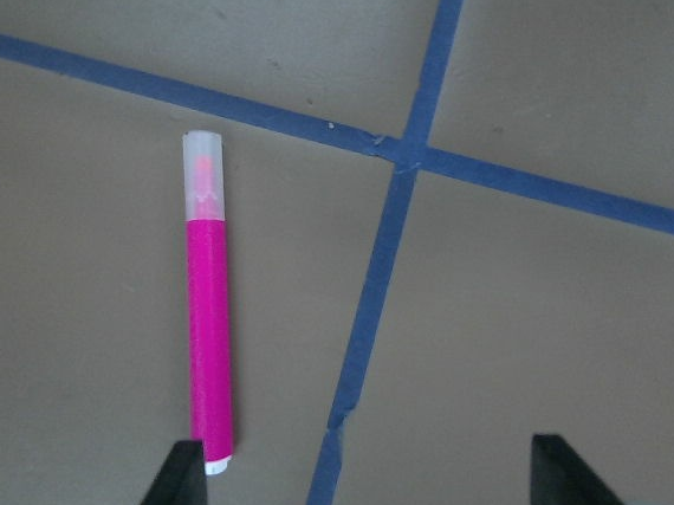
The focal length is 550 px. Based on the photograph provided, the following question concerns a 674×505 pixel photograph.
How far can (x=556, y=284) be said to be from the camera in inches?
8.81

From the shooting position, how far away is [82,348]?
0.731 ft

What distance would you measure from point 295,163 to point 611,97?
0.13 m

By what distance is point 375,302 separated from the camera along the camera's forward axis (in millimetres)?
224

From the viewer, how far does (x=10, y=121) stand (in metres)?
0.23

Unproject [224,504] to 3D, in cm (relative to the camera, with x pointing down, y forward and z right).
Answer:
(10.1, 21.9, -4.5)

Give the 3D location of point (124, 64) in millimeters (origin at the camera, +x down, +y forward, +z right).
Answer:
(-79, 230, -90)

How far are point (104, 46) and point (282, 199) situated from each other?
0.10m

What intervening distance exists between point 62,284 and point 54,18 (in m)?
0.11

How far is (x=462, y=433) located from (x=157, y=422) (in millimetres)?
123

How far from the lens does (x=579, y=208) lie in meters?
0.23

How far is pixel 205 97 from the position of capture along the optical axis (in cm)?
22.9

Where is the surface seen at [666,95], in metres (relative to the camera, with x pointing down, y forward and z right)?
(-0.065, 0.229, 0.135)

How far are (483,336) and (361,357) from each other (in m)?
0.05

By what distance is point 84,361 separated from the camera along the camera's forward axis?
0.22 metres

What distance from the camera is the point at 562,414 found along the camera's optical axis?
22.1cm

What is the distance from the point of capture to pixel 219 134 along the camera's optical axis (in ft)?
0.75

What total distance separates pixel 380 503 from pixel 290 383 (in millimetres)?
59
